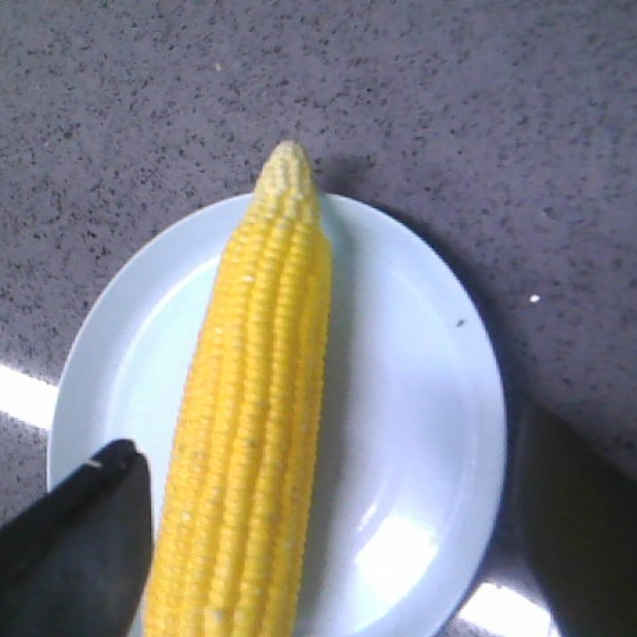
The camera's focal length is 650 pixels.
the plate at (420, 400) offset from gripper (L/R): 1 inch right
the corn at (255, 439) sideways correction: 1 inch left
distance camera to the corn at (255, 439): 8 inches
